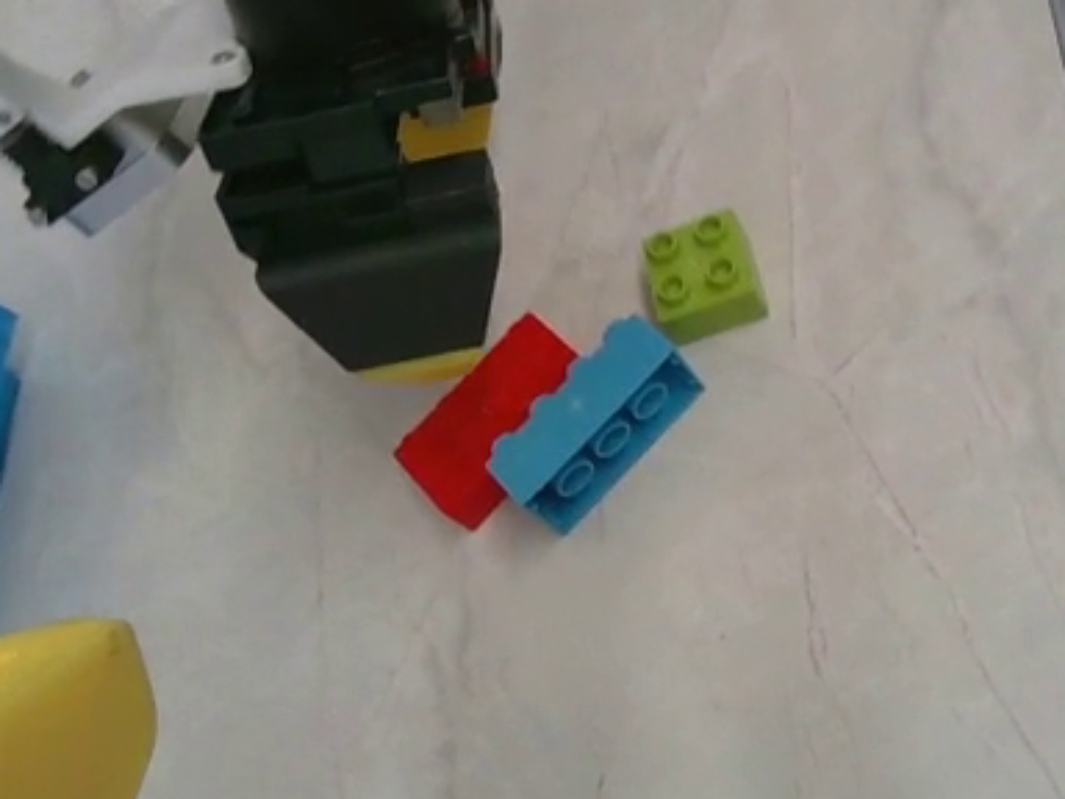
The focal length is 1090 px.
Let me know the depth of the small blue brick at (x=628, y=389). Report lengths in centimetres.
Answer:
31.5 cm.
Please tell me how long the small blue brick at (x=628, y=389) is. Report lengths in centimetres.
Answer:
6.3 cm.
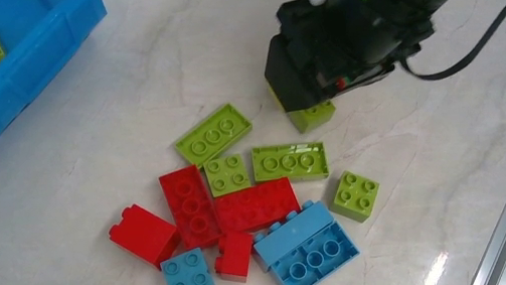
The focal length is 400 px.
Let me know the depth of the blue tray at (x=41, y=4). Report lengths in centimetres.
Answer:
37.6 cm.
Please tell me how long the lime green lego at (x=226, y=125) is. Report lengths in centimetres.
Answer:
6.4 cm.
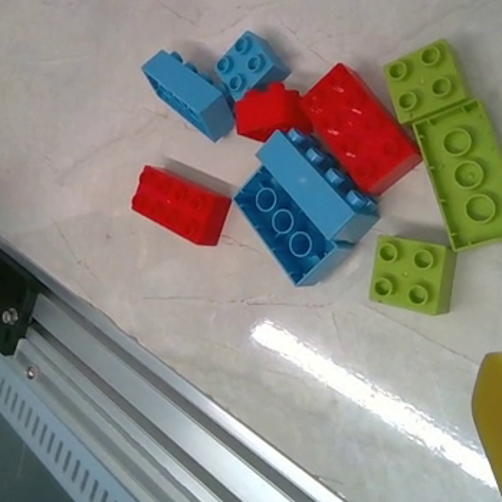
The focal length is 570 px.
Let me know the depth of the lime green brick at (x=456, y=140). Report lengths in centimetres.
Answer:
26.1 cm.
